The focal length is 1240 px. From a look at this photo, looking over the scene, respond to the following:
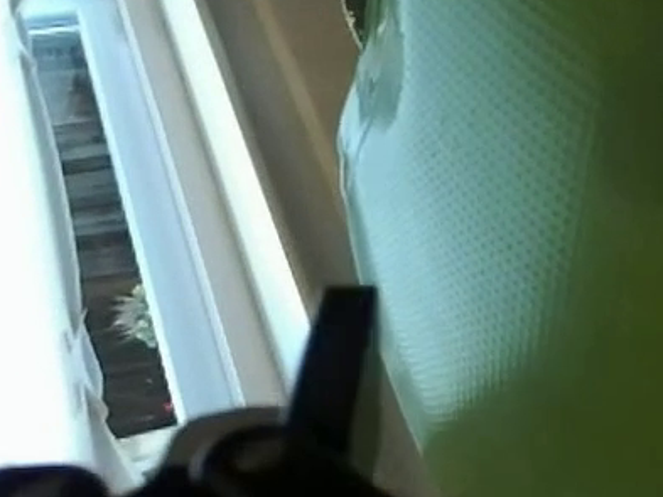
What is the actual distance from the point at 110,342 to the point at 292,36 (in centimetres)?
27.1

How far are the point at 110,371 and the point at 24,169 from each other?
6.72 inches

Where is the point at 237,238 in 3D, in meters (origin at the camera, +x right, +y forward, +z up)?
(-0.068, 0.935, 0.008)

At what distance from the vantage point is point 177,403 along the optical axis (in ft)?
2.994

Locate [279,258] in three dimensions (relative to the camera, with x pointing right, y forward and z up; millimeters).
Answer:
(-33, 818, -6)

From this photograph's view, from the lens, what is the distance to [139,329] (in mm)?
958

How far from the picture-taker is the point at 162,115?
1050 millimetres

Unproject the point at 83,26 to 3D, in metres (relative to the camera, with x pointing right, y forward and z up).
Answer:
(-0.229, 1.188, 0.209)

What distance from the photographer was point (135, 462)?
820mm

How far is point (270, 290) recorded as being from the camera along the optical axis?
0.850 metres

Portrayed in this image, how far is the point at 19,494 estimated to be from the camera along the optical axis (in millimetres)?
111

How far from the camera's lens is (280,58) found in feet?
3.129

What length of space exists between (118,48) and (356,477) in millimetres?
1081

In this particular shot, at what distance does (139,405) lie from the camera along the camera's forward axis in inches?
36.03

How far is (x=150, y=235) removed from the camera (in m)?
1.014
